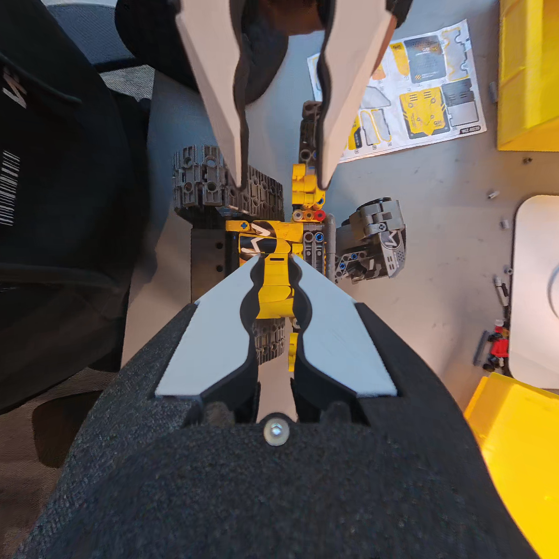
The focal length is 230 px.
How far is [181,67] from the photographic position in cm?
25.5

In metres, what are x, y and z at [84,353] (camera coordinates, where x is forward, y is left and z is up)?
(0.245, 0.203, -0.078)

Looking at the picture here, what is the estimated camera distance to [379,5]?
0.277ft

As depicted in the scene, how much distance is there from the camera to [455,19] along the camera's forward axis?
0.275 metres

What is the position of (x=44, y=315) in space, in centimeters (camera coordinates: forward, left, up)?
(17.7, 17.7, -2.7)

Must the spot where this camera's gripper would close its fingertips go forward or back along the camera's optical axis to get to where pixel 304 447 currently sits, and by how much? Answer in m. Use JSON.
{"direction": "back", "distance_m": 0.103}

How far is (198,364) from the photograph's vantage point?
7.0 centimetres

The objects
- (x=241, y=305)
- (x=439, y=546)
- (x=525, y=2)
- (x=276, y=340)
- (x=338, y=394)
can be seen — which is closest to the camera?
(x=439, y=546)

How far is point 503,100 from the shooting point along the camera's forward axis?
0.821 feet

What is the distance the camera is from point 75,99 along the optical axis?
7.33 inches

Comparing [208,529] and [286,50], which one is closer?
[208,529]

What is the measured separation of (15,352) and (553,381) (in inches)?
20.78

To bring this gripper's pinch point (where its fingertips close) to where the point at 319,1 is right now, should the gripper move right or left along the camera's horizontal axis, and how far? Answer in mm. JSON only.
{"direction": "right", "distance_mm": 17}

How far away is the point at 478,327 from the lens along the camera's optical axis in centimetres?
27.8

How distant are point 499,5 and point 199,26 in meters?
0.412

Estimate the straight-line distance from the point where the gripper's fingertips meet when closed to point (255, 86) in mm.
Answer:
228

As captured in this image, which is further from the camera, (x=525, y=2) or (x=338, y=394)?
(x=525, y=2)

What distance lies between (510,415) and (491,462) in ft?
0.326

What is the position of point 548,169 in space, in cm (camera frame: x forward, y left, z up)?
(27.8, -31.9, 13.1)

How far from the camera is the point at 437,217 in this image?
0.907ft

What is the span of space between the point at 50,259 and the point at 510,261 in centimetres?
45.4

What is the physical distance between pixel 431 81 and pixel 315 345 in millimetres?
363

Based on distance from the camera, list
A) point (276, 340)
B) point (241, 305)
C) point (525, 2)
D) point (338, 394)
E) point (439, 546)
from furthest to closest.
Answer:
point (525, 2) → point (276, 340) → point (241, 305) → point (338, 394) → point (439, 546)

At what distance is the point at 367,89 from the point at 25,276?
0.366 m

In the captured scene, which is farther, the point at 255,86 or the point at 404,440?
the point at 255,86

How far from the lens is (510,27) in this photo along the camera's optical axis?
0.795 feet

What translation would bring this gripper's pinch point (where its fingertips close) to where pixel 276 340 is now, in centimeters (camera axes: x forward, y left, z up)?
(3.8, 0.2, -6.4)
